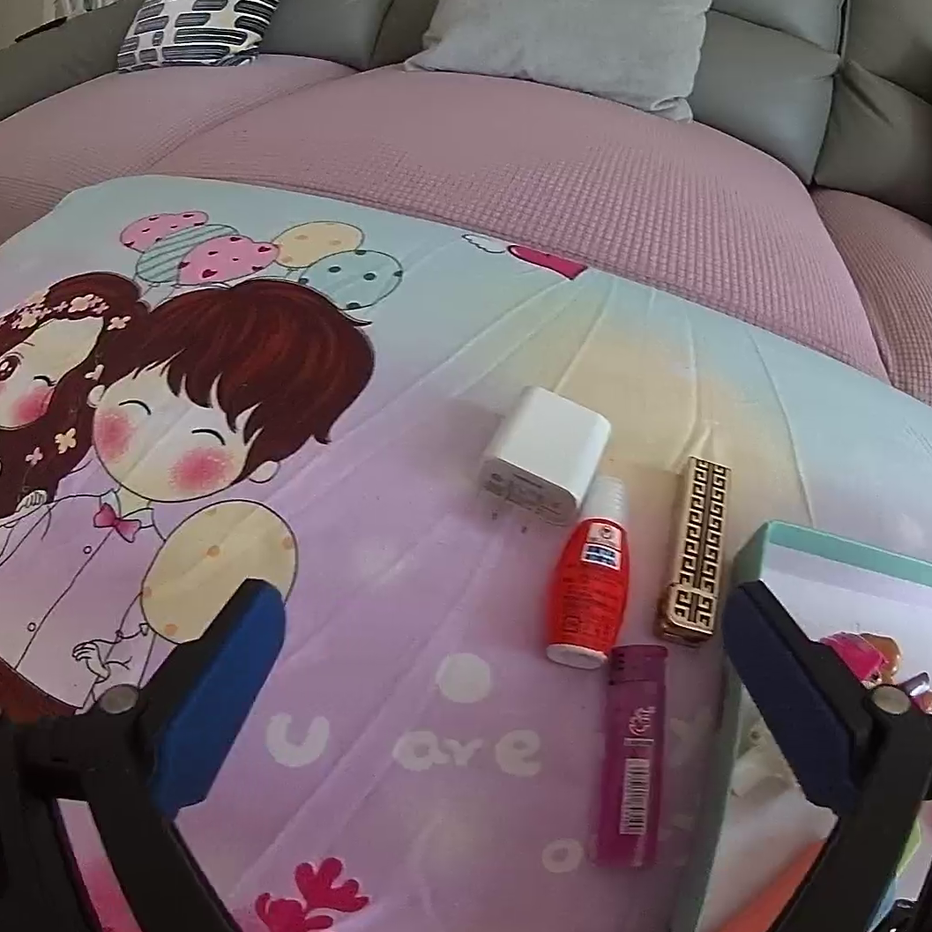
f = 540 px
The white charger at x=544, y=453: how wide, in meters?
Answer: ~0.041 meters.
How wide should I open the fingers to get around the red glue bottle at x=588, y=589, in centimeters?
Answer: ~2.6 centimeters.
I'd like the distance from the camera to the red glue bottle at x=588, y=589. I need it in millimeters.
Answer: ~181 millimeters.
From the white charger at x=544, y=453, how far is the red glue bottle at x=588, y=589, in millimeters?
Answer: ~54 millimeters.
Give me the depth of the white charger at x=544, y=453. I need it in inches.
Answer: ~8.1 inches.
